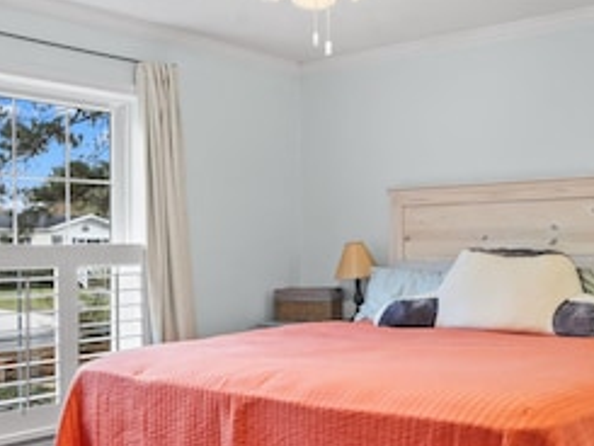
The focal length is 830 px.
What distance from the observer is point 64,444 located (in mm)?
2873

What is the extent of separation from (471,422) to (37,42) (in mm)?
2774

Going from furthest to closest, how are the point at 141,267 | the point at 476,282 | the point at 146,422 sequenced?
the point at 141,267
the point at 476,282
the point at 146,422

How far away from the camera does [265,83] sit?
482cm

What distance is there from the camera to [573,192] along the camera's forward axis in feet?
12.3

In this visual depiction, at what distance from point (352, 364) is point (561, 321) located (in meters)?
1.10

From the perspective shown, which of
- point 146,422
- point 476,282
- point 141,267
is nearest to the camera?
point 146,422

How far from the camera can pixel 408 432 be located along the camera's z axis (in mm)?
1925

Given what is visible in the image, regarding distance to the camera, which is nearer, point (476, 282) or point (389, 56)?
point (476, 282)

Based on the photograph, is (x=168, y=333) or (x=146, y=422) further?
(x=168, y=333)

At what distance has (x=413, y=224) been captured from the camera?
438 cm

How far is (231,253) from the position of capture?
14.9 feet

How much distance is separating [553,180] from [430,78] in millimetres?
944

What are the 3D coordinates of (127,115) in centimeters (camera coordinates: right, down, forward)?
(-82, -52, 421)

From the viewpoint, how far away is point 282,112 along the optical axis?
16.2 ft

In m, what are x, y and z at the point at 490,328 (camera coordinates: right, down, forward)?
(0.80, 0.43, 3.30)

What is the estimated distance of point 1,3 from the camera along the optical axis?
367 cm

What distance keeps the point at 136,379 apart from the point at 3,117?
164 cm

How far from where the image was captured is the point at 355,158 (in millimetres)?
4732

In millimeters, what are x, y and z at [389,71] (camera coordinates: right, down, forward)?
(520, -830, 4578)

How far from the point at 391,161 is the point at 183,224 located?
1198 millimetres

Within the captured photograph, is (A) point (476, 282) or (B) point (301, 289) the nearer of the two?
(A) point (476, 282)

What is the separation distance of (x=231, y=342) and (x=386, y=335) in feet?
2.07
